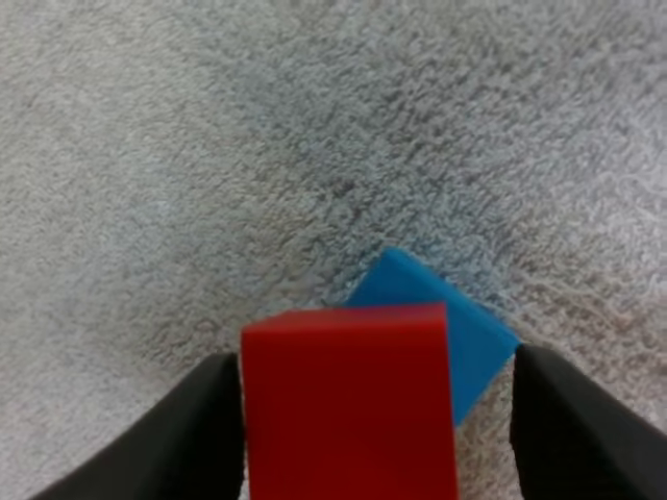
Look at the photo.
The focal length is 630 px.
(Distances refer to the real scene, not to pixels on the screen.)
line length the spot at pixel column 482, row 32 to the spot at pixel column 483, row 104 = 20 millimeters.
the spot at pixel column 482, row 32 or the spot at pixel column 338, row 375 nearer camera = The spot at pixel column 338, row 375.
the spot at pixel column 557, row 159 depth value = 179 millimeters.
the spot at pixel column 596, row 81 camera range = 177 millimeters.
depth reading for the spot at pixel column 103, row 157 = 195 millimeters.
